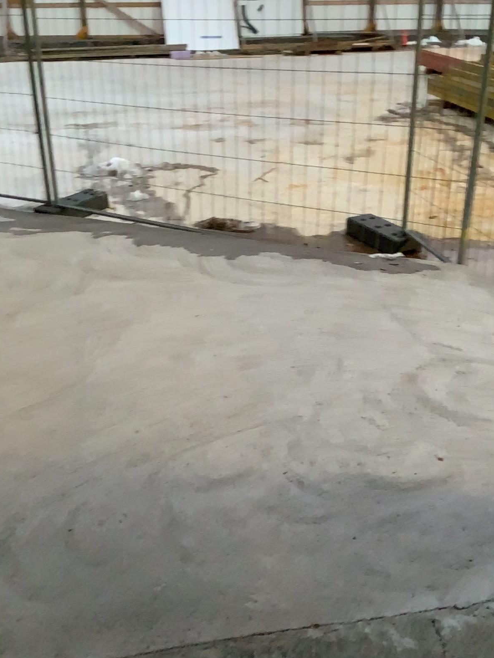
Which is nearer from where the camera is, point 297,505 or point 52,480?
point 297,505

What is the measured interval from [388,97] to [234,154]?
3.78 feet

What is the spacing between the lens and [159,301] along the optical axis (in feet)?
12.0

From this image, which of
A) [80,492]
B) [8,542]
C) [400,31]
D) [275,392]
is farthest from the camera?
[400,31]

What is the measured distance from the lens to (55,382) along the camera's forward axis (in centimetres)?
285

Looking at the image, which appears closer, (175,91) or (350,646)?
(350,646)

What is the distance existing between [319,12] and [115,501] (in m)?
3.12

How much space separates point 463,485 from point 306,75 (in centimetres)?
288

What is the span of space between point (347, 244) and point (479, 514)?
2.63 m

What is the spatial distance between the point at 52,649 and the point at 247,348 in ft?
5.50

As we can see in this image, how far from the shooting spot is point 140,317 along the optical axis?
347 cm

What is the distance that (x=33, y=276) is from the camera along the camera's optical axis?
411cm

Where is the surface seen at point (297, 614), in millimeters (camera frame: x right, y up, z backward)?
(123, -695, -1661)

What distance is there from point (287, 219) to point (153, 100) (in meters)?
1.30

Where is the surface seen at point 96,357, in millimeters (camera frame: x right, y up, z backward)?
(-686, -130, -3049)

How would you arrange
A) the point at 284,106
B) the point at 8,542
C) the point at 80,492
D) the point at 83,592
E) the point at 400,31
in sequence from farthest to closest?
the point at 284,106, the point at 400,31, the point at 80,492, the point at 8,542, the point at 83,592

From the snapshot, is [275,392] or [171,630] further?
[275,392]

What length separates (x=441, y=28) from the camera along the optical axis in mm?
3549

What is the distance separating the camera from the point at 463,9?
11.2 ft

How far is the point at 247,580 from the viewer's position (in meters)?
1.77

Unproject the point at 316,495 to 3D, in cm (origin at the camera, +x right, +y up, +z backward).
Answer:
(21, -51, -208)

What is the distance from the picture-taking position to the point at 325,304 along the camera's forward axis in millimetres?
3511

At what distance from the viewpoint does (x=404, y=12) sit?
3.65m
